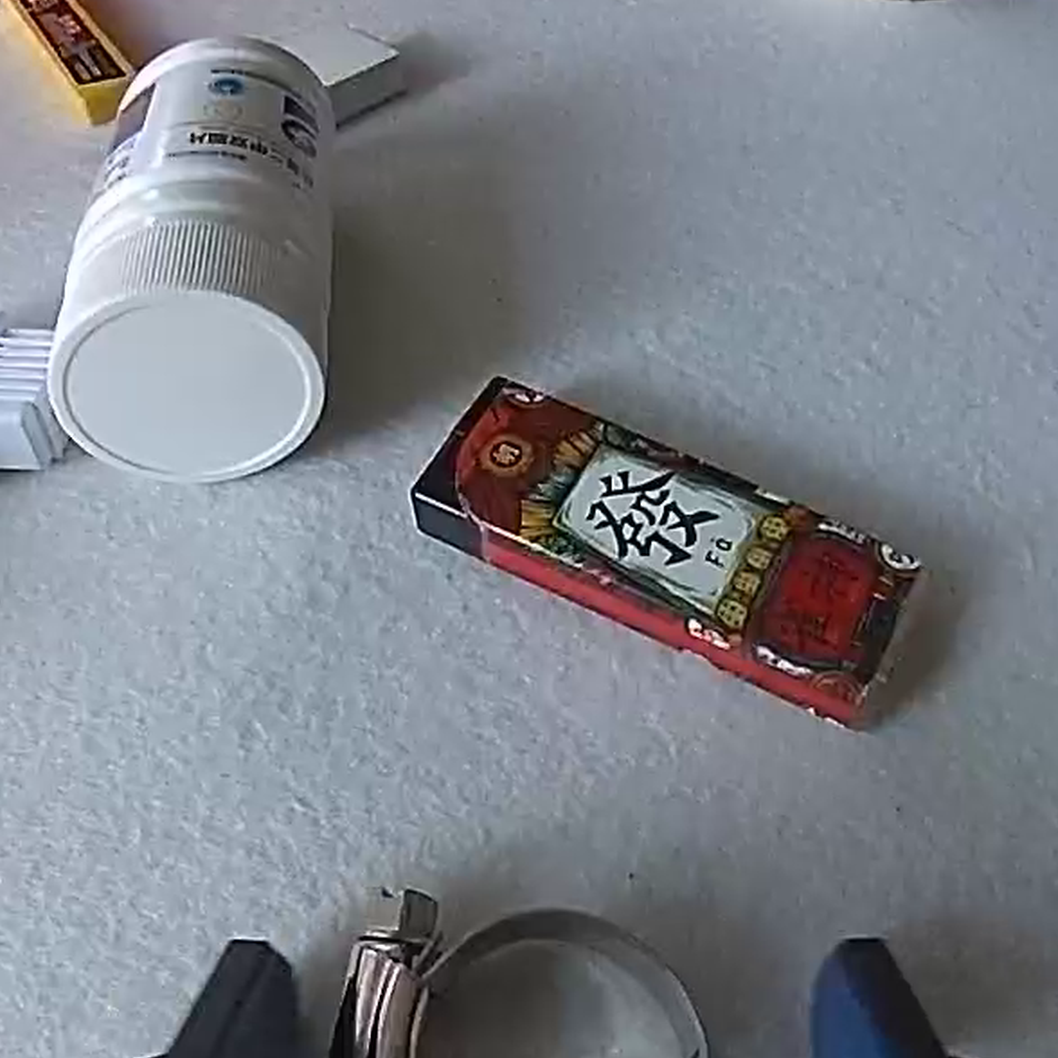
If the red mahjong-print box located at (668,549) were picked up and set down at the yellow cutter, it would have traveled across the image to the left.
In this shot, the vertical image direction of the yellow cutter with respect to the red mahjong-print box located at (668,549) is up.
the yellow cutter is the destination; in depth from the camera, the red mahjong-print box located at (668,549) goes farther
